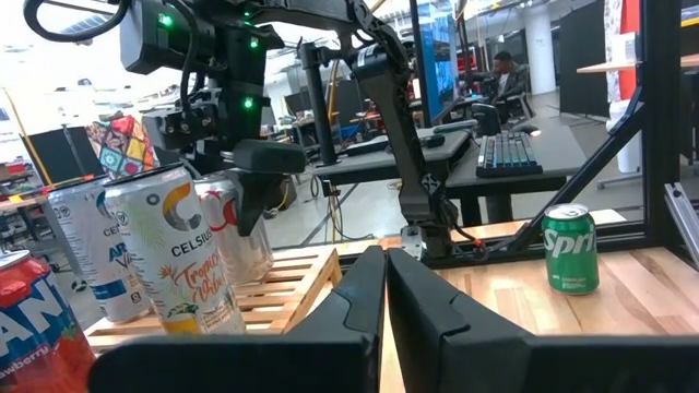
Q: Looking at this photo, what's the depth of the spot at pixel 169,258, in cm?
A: About 24.5cm.
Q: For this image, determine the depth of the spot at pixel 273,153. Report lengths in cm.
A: Around 31.8cm.
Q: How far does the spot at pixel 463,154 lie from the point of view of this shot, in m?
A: Looks like 1.188m.
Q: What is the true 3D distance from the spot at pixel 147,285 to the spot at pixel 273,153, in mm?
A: Looks like 144mm.
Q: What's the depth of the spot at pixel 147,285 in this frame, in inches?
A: 9.8in from the camera.
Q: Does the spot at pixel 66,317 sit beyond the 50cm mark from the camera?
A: No.
